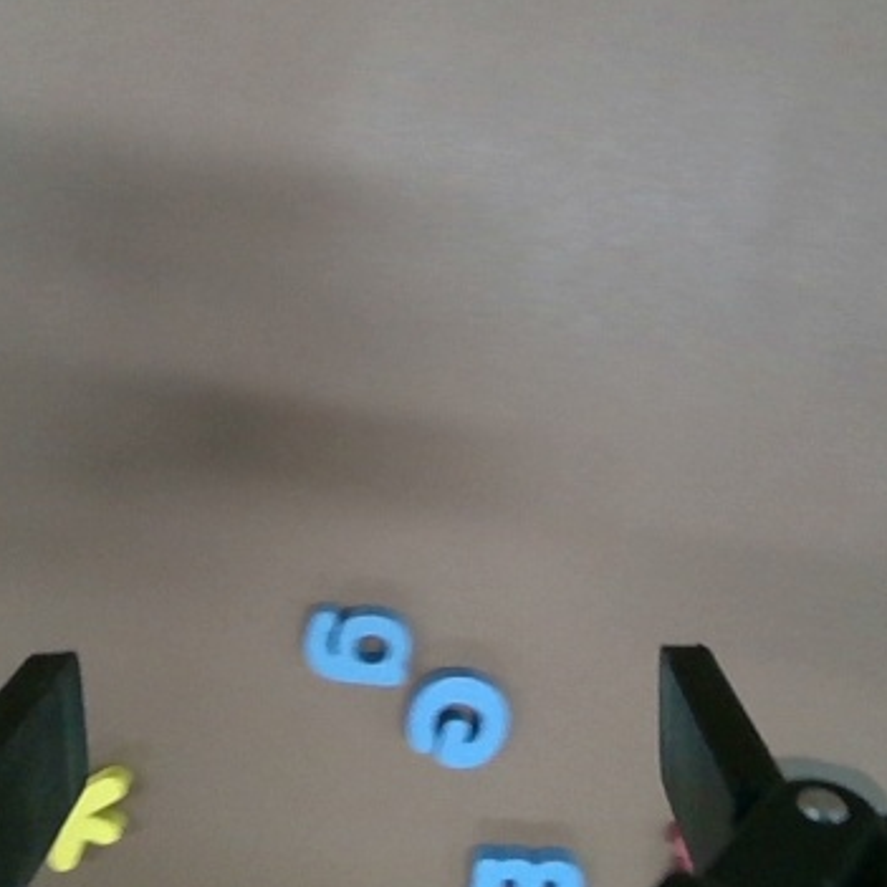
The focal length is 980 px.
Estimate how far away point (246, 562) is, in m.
0.32
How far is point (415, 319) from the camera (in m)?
0.31
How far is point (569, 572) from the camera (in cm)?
32.1
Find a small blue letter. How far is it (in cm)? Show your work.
Location: (458, 721)
Edges: (408, 718), (509, 718)
Span in pixels = 509 - 408 = 101 px
Real span ≈ 3.3 cm
Distance = focal length * real span / span in pixels = 980 * 3.3 / 101 = 32.0 cm
